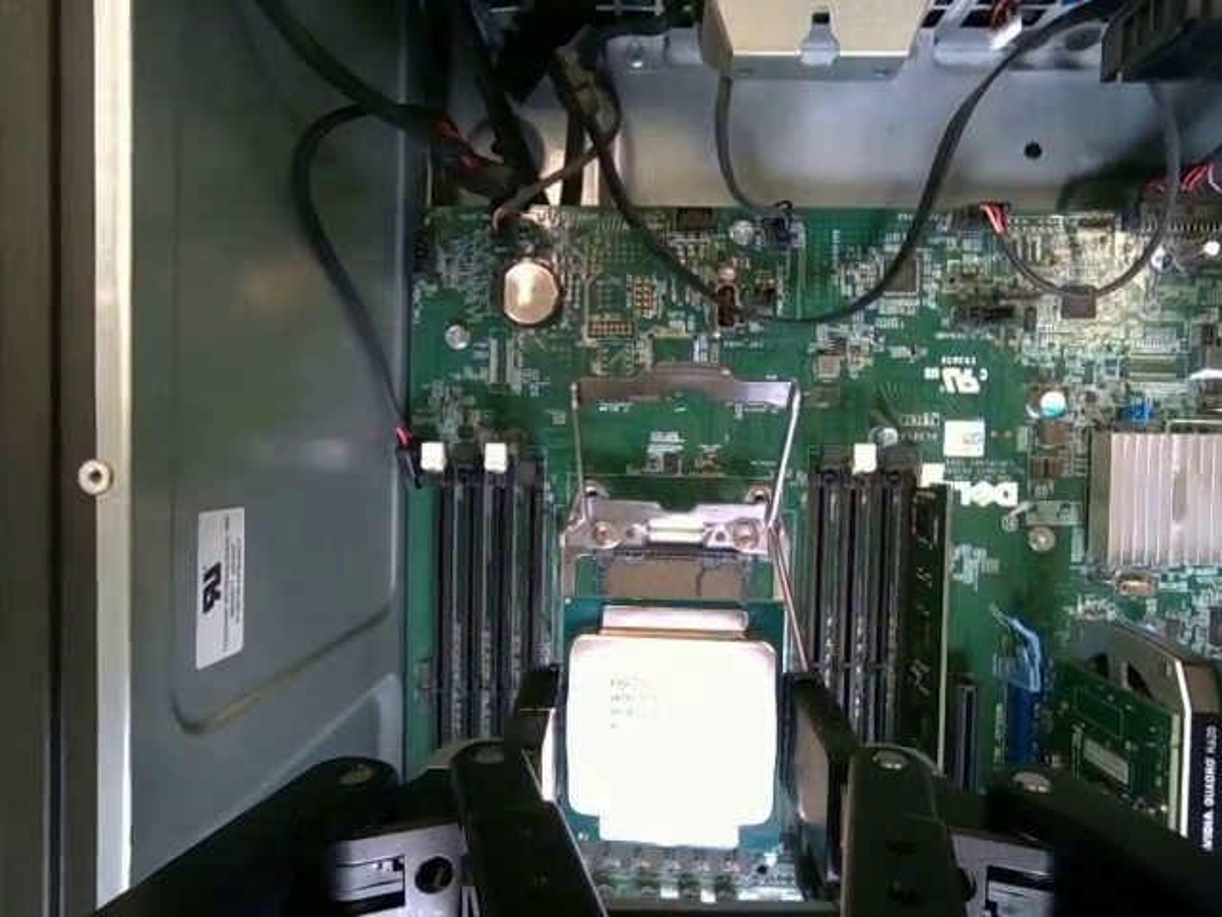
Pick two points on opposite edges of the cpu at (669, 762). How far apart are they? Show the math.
True size ≈ 3.8 cm
Edges: (666, 844), (674, 638)
Size in the image = √((674 - 666)² + (844 - 638)²) = 206 px
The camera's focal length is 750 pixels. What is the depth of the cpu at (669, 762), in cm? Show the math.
Depth = focal length · true size / size in the image = 750 · 3.8 / 206 = 13.8 cm
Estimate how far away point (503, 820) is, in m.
0.085
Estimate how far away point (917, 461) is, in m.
0.233
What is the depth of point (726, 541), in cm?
24.5
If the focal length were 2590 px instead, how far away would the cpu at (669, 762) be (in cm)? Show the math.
Depth = focal length · true size / size in the image = 2590 · 3.8 / 206 = 47.8 cm
